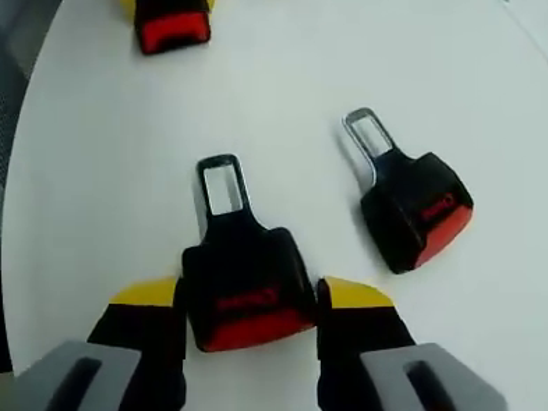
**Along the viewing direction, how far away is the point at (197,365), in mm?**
Roughly 122 millimeters from the viewpoint.

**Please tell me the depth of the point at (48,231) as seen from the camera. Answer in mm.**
Depth: 132 millimeters.

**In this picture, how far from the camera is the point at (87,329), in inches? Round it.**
I'd say 5 inches.

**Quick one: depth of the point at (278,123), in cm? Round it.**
It's roughly 17 centimeters from the lens.

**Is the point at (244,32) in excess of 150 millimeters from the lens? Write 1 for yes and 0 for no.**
1

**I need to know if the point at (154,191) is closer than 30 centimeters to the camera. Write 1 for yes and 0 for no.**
1

